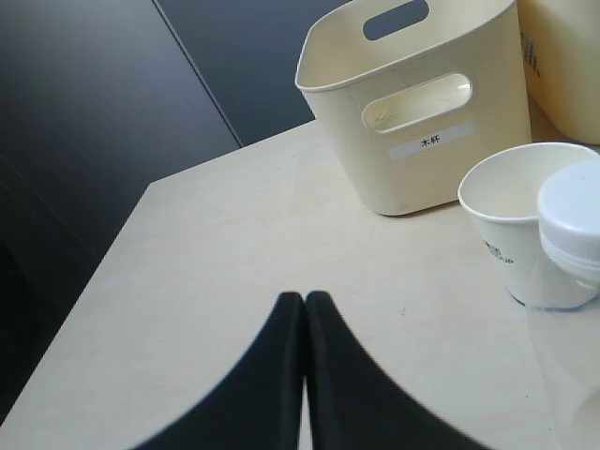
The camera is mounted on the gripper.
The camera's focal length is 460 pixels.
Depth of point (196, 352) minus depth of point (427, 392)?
12.1 centimetres
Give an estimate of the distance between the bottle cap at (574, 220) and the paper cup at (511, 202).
14.0 centimetres
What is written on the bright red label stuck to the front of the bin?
The label on the bin is not red; it is whitish with dark characters.
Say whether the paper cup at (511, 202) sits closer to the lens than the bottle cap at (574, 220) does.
no
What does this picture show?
A dark gripper reaches over a pale tabletop that holds cream-coloured plastic bins, a white cup and a clear container with a white lid.
